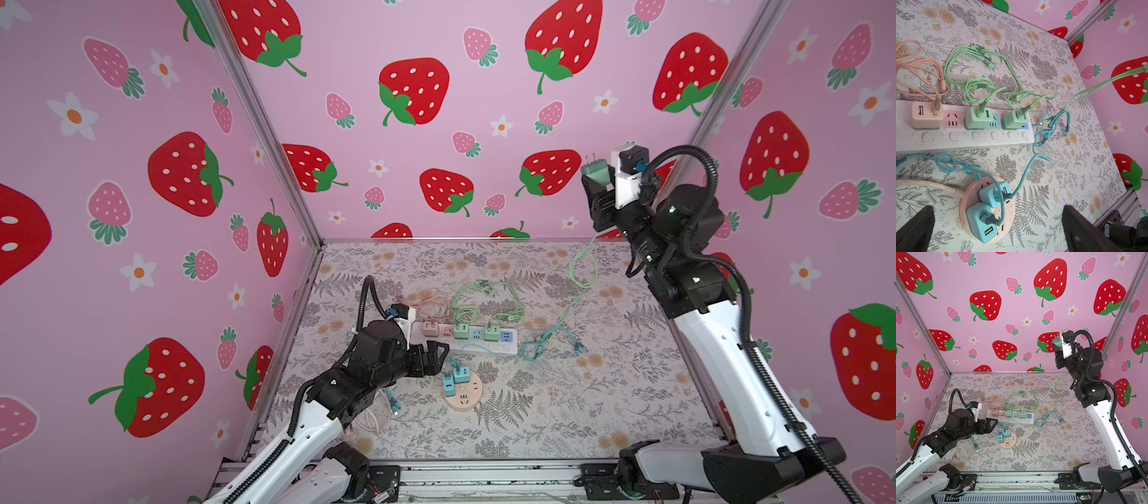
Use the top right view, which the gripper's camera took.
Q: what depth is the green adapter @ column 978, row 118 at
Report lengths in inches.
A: Estimated at 8.9 in.
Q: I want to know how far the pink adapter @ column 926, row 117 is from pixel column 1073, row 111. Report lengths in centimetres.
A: 52.8 cm or so.
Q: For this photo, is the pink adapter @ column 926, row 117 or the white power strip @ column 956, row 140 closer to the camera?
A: That would be the pink adapter.
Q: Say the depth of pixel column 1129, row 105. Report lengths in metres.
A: I'd say 0.682 m.
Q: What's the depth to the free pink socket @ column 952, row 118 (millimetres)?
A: Its depth is about 243 mm.
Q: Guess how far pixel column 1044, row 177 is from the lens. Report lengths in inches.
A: Looks like 15.1 in.
